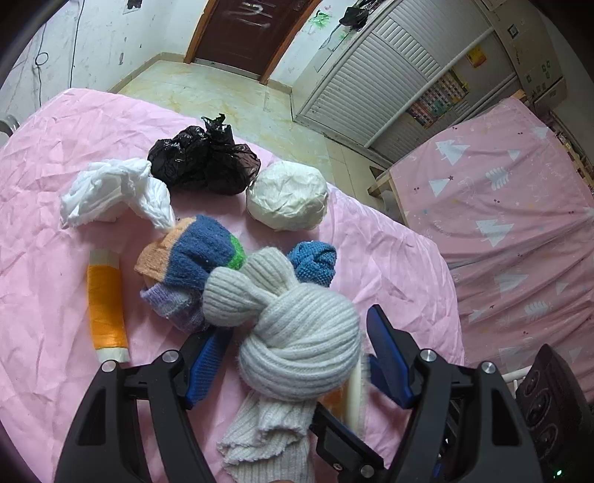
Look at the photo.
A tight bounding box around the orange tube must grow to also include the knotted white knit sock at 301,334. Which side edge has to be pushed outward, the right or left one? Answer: right
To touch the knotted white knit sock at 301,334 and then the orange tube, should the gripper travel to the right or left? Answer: left
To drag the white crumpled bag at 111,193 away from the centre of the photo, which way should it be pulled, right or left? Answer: left
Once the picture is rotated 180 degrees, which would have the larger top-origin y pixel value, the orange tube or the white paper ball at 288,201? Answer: the white paper ball
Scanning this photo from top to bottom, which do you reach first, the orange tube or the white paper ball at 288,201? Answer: the white paper ball
